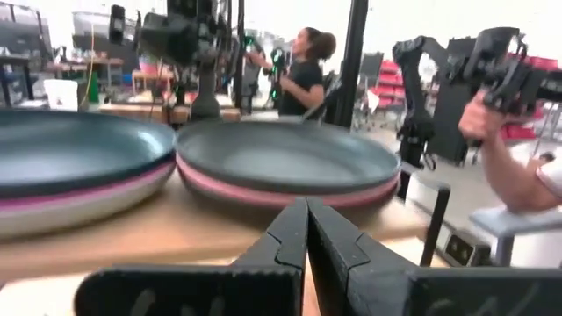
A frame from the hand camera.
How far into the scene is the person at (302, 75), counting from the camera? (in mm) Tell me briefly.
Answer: The person at (302, 75) sits about 1769 mm away.
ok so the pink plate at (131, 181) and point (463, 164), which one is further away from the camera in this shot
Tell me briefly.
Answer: My answer is point (463, 164).
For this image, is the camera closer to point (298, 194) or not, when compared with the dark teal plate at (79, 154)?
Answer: Yes
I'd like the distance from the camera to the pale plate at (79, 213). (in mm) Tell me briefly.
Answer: The depth is 171 mm.
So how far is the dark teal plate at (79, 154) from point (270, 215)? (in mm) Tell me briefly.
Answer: I get 212 mm.
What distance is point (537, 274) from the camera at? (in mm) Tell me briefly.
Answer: Roughly 35 mm from the viewpoint.
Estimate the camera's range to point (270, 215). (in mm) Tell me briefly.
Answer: Approximately 193 mm.
